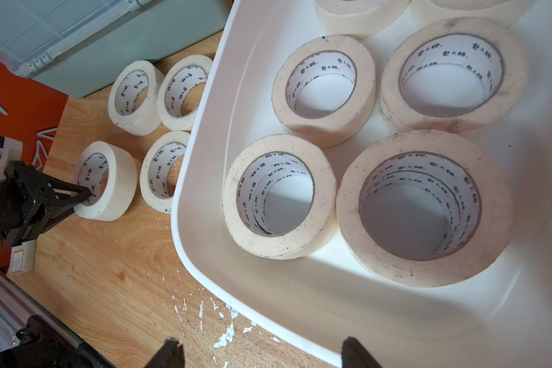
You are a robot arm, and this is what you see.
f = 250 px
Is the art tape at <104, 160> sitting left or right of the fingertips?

left

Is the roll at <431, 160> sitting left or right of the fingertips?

right

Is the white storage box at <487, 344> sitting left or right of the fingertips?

right

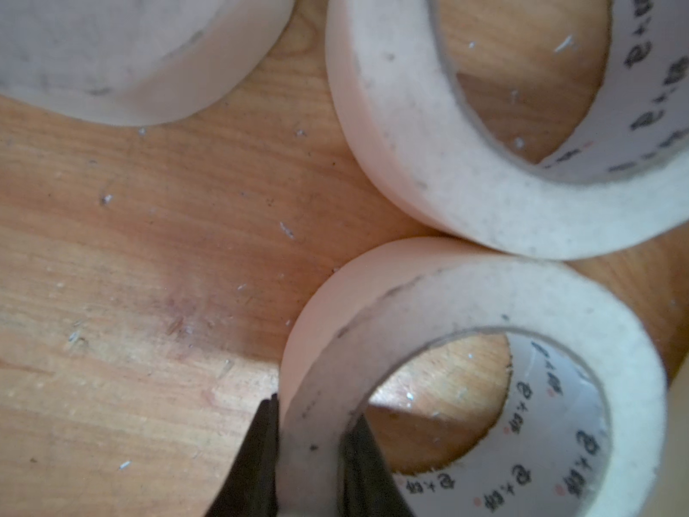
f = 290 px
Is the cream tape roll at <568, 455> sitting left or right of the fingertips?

right

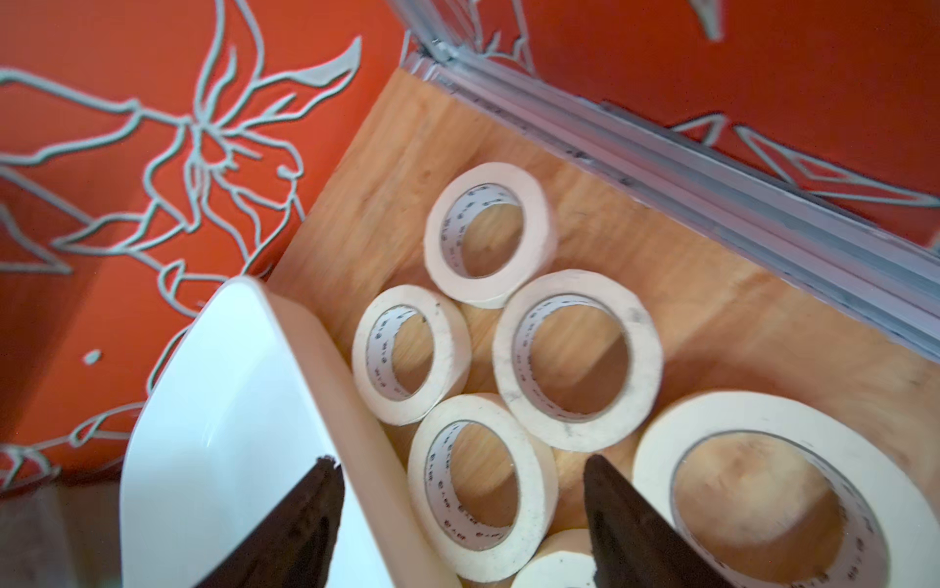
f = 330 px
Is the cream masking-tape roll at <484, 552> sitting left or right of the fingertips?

right

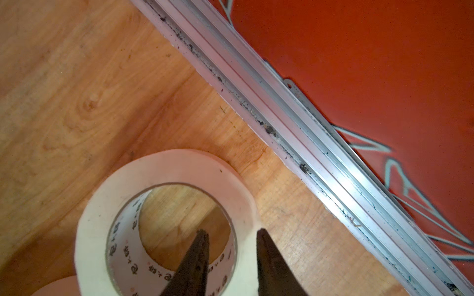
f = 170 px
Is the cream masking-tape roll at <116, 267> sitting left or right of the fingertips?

left

